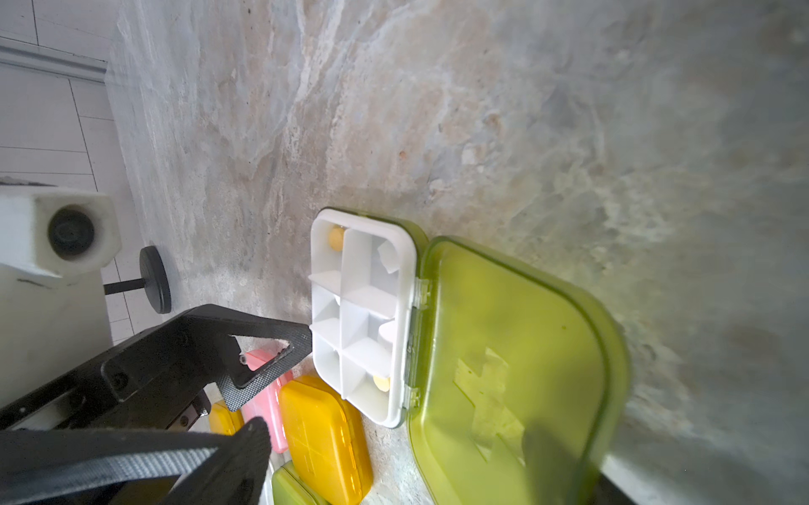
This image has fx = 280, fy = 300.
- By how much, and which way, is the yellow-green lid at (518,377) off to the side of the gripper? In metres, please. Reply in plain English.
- The side-to-side move that centers the gripper on the yellow-green lid at (518,377) is 0.05 m to the right.
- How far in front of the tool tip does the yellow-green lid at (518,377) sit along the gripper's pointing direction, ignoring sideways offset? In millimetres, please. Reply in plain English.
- The fingertips would draw level with the yellow-green lid at (518,377) after a forward move of 16 mm.
